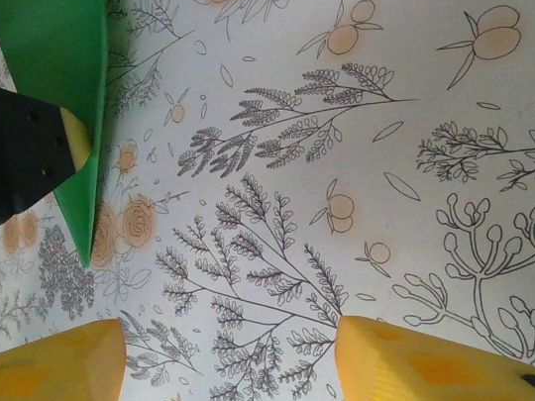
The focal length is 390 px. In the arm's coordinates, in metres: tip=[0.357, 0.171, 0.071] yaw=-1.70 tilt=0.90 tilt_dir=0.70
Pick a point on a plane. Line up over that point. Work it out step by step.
Plane: at (53, 21)
Where the gripper would land: (340, 304)
Gap right in the picture ≈ -0.151 m
Gap up in the picture ≈ 0.151 m
Picture right, in the arm's axes = (cos(yaw), sin(yaw)) = (cos(-1.70), sin(-1.70)) = (-0.129, -0.992)
Picture up, in the arm's axes = (-sin(yaw), cos(yaw)) = (0.992, -0.129)
Move = gap right × picture right + gap up × picture up = -0.151 × (-0.129, -0.992) + 0.151 × (0.992, -0.129) = (0.169, 0.130) m
Target = tip + move = (0.357, 0.171) + (0.169, 0.130) = (0.526, 0.301) m
Distance to move = √(0.169² + 0.130²) = 0.213 m
Already lined up (within 0.02 m)? 0.213 ≥ 0.02, so no
